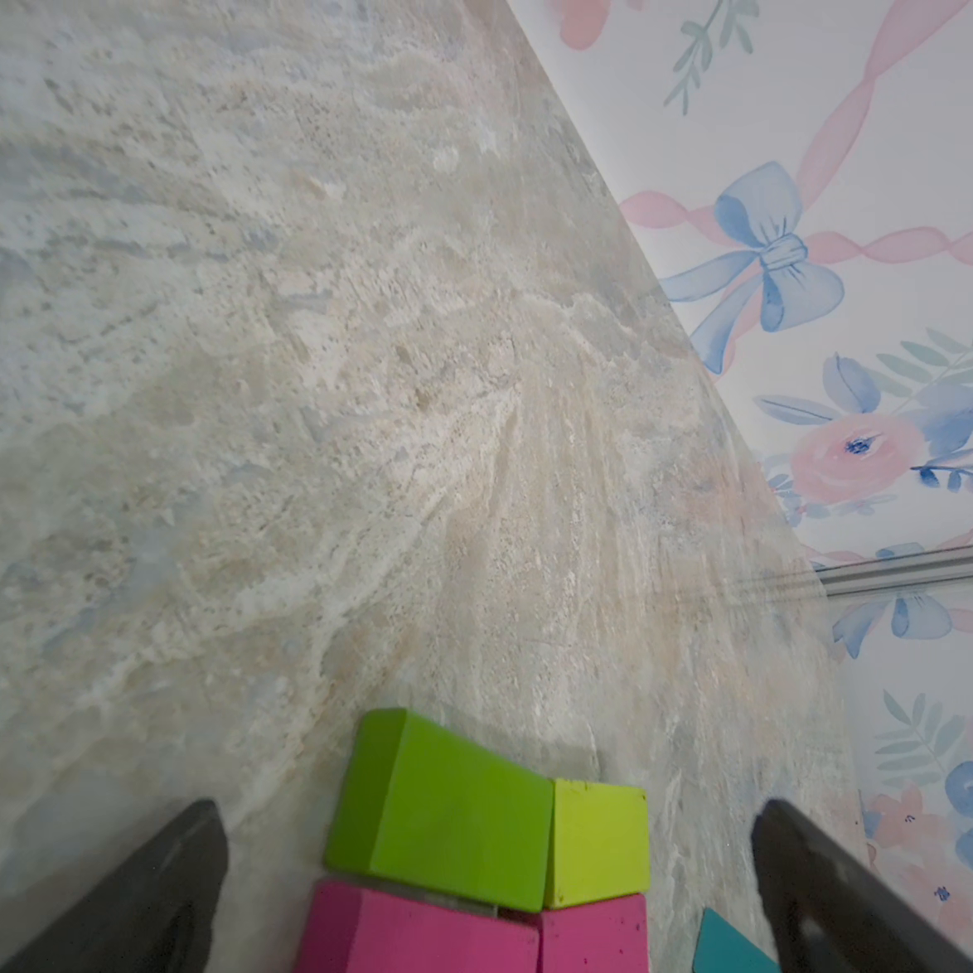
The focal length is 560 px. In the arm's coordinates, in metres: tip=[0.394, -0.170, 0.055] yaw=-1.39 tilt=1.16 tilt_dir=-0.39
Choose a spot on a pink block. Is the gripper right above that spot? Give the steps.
Pink block: pixel (380, 944)
Where the gripper would land: (384, 814)
Error right in the image ≈ 0.001 m
Error up in the image ≈ -0.021 m
Image right, in the arm's axes = (cos(yaw), sin(yaw)) = (cos(-1.39), sin(-1.39)) = (0.180, -0.984)
Image up, in the arm's axes = (-sin(yaw), cos(yaw)) = (0.984, 0.180)
Move = error right × image right + error up × image up = 0.001 × (0.180, -0.984) + (-0.021) × (0.984, 0.180) = (-0.020, -0.005) m
Goal = tip + move = (0.394, -0.170) + (-0.020, -0.005) = (0.374, -0.175) m
Length of the move = √((-0.020)² + (-0.005)²) = 0.021 m
Lined up (within 0.02 m)? 0.021 ≥ 0.02, so no
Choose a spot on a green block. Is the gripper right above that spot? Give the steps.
Green block: pixel (440, 823)
Where the gripper would land: (384, 814)
Error right in the image ≈ 0.016 m
Error up in the image ≈ -0.002 m
Image right, in the arm's axes = (cos(yaw), sin(yaw)) = (cos(-1.39), sin(-1.39)) = (0.180, -0.984)
Image up, in the arm's axes = (-sin(yaw), cos(yaw)) = (0.984, 0.180)
Move = error right × image right + error up × image up = 0.016 × (0.180, -0.984) + (-0.002) × (0.984, 0.180) = (0.001, -0.016) m
Goal = tip + move = (0.394, -0.170) + (0.001, -0.016) = (0.395, -0.186) m
Length of the move = √(0.001² + (-0.016)²) = 0.016 m
Lined up (within 0.02 m)? 0.016 < 0.02, so yes
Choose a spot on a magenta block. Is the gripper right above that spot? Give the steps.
Magenta block: pixel (595, 937)
Where the gripper would land: (384, 814)
Error right in the image ≈ 0.081 m
Error up in the image ≈ -0.033 m
Image right, in the arm's axes = (cos(yaw), sin(yaw)) = (cos(-1.39), sin(-1.39)) = (0.180, -0.984)
Image up, in the arm's axes = (-sin(yaw), cos(yaw)) = (0.984, 0.180)
Move = error right × image right + error up × image up = 0.081 × (0.180, -0.984) + (-0.033) × (0.984, 0.180) = (-0.018, -0.086) m
Goal = tip + move = (0.394, -0.170) + (-0.018, -0.086) = (0.376, -0.256) m
Length of the move = √((-0.018)² + (-0.086)²) = 0.088 m
Lined up (within 0.02 m)? 0.088 ≥ 0.02, so no
